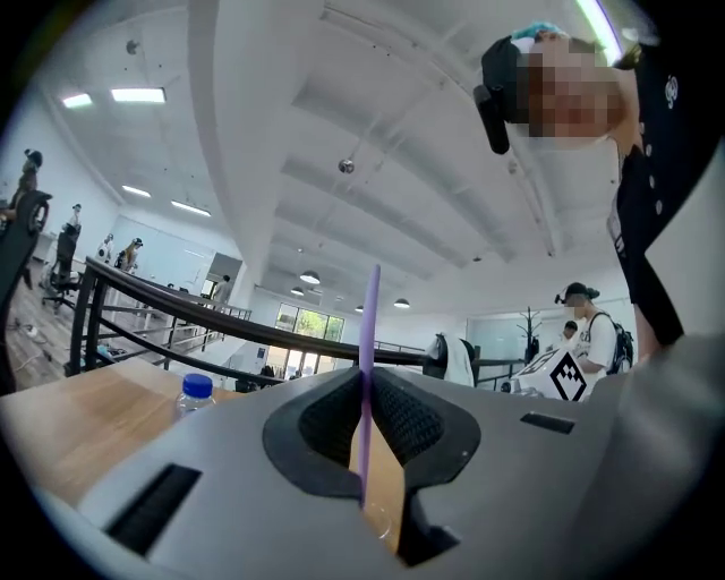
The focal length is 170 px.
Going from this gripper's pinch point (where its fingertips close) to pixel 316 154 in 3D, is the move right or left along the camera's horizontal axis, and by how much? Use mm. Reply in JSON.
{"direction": "left", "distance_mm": 820}

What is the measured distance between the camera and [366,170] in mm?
2716

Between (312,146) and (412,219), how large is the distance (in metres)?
2.552

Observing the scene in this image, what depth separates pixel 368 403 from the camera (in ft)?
0.326

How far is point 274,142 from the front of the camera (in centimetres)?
182.7

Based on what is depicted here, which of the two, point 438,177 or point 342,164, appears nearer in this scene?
point 342,164

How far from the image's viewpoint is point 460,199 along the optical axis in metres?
2.764

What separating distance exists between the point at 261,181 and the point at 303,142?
0.968 metres

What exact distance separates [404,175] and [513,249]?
3.433m

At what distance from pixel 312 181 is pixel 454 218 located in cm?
313.0

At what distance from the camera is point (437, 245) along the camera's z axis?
4405 millimetres

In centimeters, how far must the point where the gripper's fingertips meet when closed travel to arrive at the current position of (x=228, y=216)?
289.4

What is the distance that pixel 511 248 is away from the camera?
11.549 ft

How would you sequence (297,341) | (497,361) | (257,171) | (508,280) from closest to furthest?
1. (297,341)
2. (497,361)
3. (257,171)
4. (508,280)

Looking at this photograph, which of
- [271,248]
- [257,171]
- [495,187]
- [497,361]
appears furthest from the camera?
[271,248]

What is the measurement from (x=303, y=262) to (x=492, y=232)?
19.395ft

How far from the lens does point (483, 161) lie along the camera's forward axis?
1909 mm

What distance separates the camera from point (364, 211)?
144.85 inches

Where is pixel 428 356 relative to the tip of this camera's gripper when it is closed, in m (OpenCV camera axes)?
(0.360, 0.331, 0.773)

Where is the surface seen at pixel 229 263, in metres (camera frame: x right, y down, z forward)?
(-3.941, -0.715, 4.285)

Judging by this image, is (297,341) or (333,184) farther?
(333,184)

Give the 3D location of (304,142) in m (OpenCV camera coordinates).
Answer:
(-0.978, -2.433, 2.263)

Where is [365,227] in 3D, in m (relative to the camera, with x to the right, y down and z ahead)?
(0.064, -1.541, 4.209)

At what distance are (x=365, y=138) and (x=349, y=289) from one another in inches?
222.80

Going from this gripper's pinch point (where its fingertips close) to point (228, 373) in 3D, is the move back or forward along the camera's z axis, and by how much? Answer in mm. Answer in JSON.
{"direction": "forward", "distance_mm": 492}

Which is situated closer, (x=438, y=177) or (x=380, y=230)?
(x=438, y=177)

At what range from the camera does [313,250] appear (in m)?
5.470
